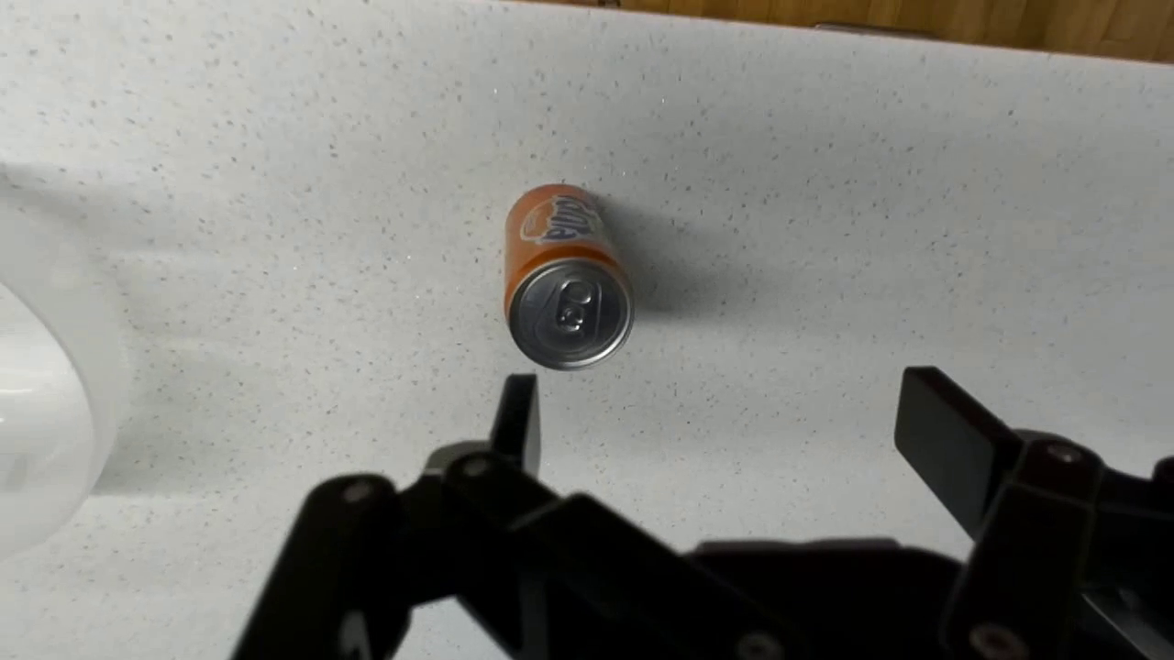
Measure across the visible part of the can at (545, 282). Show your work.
Actual size ≈ 5.0 cm
Opposite edges: (504, 296), (617, 258)
Size in pixels = √((617 - 504)² + (296 - 258)²) = 119 px
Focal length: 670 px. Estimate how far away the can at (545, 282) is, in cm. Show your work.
Distance = focal length × actual size / size in pixels = 670 × 5.0 / 119 = 28.2 cm
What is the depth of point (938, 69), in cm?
35.6
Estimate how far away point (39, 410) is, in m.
0.38
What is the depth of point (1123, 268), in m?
0.43
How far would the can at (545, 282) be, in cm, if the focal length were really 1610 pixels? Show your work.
Distance = focal length × actual size / size in pixels = 1610 × 5.0 / 119 = 67.6 cm
